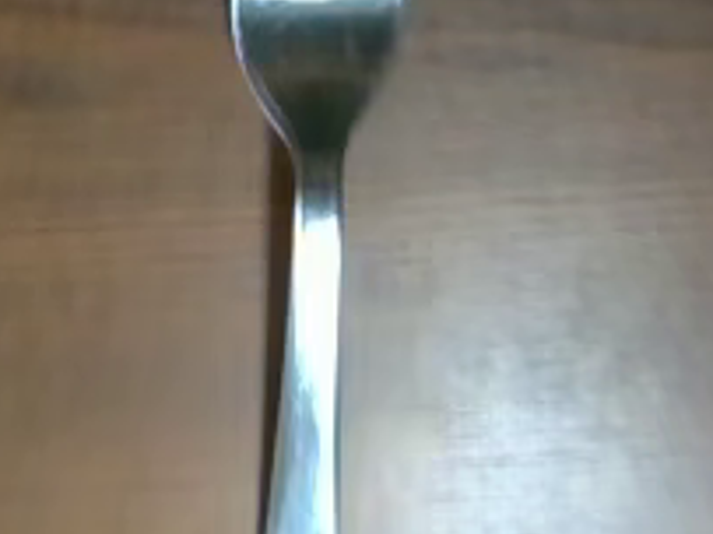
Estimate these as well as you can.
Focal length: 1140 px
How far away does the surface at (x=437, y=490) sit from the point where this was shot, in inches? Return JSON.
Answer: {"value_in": 8.8}
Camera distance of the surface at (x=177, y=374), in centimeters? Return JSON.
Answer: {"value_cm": 20.3}
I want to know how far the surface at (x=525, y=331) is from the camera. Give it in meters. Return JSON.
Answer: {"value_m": 0.210}
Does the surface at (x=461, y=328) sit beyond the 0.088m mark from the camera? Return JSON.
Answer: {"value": true}
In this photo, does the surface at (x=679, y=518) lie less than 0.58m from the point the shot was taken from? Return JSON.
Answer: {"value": true}
